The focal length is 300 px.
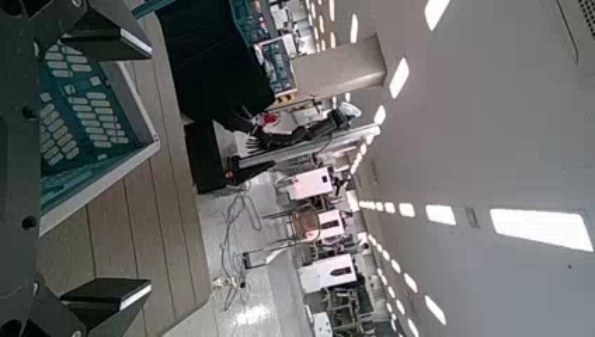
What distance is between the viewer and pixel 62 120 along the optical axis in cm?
37.2

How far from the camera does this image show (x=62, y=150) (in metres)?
0.387

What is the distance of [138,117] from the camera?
37.5 centimetres

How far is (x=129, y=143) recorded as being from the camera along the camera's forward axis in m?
0.390

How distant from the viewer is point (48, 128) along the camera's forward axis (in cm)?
37.4

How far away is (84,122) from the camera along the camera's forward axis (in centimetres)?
37.7

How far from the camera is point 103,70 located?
1.136 feet
